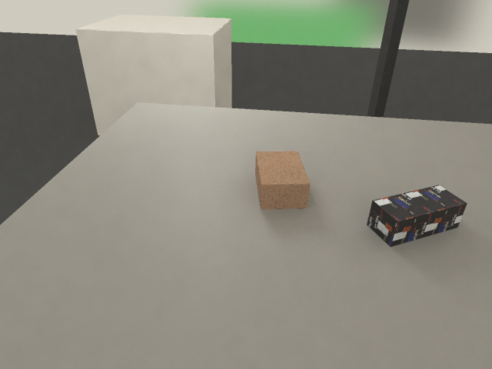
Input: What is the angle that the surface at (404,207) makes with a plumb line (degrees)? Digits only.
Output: 90
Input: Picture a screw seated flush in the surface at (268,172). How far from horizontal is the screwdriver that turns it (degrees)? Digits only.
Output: 90
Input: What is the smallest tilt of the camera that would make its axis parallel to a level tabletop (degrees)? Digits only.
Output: 32
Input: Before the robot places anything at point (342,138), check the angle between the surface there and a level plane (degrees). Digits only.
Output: 0
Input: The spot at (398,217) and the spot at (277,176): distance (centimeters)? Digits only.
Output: 21.3
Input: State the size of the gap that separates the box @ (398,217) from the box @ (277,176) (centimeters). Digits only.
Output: 10.7
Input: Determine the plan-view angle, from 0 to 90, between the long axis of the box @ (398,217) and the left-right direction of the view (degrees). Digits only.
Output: 21
